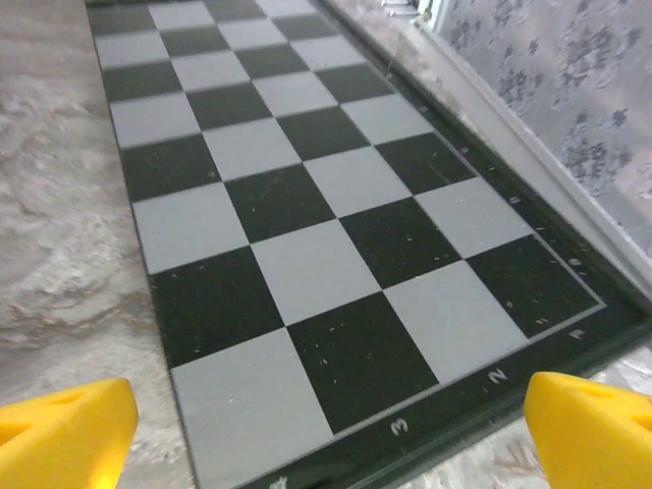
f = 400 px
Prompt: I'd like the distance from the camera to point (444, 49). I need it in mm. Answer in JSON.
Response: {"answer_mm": 419}

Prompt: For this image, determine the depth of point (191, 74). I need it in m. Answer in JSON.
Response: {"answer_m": 0.239}

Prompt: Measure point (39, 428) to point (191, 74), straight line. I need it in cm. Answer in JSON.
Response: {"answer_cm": 22.0}

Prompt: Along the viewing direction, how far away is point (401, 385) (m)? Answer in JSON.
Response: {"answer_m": 0.132}

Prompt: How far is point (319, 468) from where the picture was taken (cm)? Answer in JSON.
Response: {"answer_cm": 11.5}

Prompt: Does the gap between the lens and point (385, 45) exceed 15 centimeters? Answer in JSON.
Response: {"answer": true}

